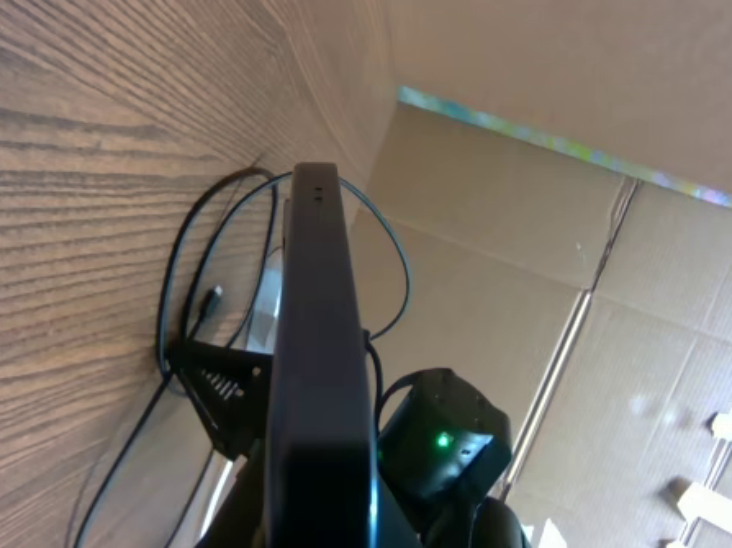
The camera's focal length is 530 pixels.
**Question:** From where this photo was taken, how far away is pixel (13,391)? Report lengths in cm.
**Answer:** 22.0

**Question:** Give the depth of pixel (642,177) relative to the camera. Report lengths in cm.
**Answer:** 94.7

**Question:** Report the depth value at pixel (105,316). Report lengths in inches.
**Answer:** 10.7

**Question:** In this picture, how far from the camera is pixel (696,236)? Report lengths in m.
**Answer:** 0.939

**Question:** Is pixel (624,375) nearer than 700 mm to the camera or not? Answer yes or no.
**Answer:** No

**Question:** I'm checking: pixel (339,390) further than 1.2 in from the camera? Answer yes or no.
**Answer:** Yes

